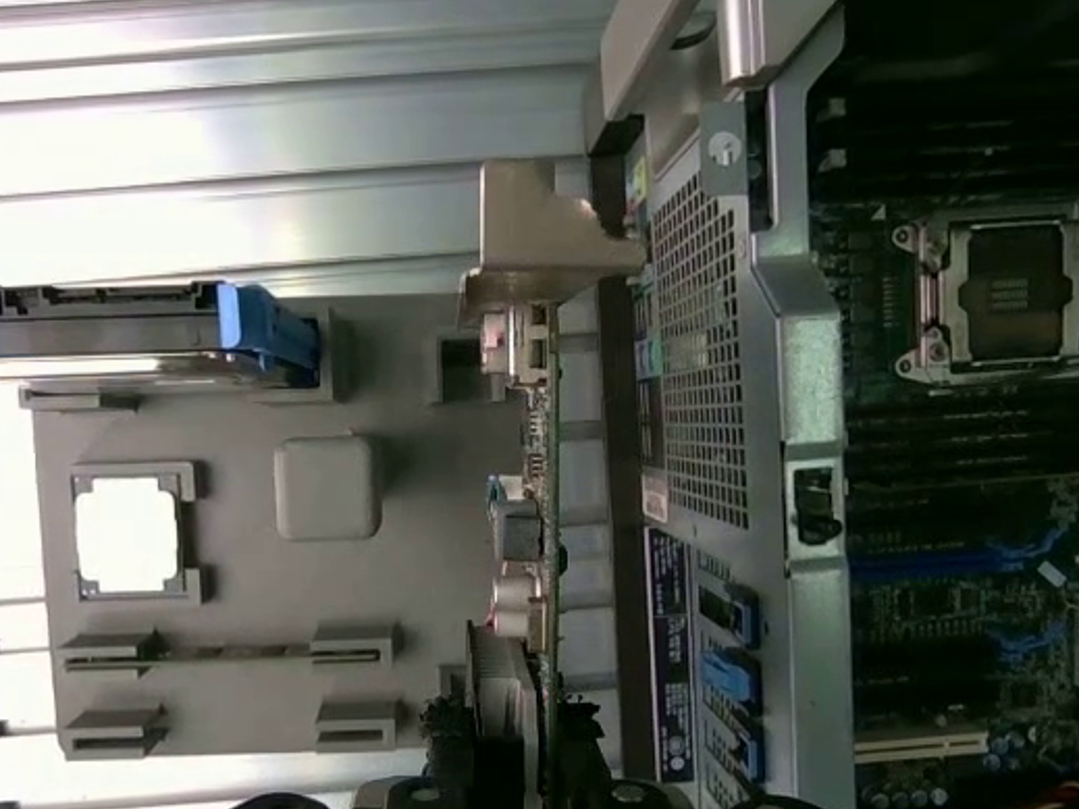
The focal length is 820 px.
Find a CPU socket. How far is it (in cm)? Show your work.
Position in the image: (1015, 279)
Opposite edges: (1003, 209), (1014, 380)
Apparent span = √((1014 - 1003)² + (380 - 209)²) = 171 px
True span ≈ 7.4 cm
Depth = focal length × true span / apparent span = 820 × 7.4 / 171 = 35.5 cm
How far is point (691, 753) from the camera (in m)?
0.373
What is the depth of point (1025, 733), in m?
0.375
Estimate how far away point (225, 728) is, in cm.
37.9
